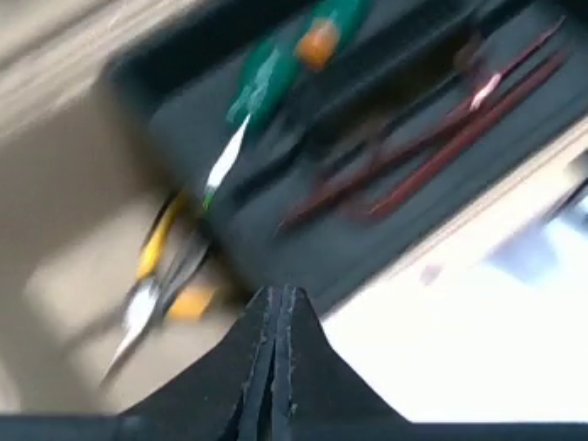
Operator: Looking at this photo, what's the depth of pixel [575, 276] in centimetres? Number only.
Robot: 50.2
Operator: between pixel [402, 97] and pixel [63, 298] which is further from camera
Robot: pixel [63, 298]
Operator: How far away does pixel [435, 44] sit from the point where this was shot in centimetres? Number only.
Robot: 38.5
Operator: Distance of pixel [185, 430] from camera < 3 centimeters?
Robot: Nope.
